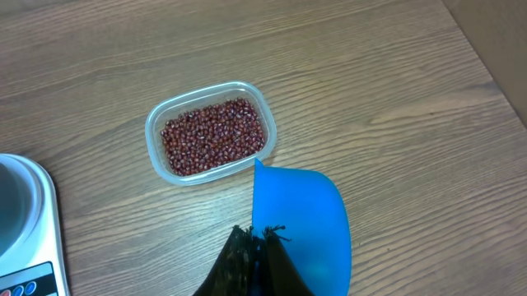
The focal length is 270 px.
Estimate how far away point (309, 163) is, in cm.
41.0
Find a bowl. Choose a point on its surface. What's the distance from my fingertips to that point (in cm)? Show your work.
Where the fingertips would meet: at (260, 244), depth ≈ 9.5 cm
Bowl: at (212, 94), depth ≈ 36.4 cm
Ahead = object depth - fingertip depth = 36.4 - 9.5 = 26.9 cm
Right of the fingertips ≈ -6.6 cm
Down from the fingertips ≈ -10.5 cm
Distance = √(ahead² + right² + down²) = √(26.9² + (-6.6)² + (-10.5)²) = 29.6 cm
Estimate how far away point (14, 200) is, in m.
0.299
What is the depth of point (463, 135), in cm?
43.9
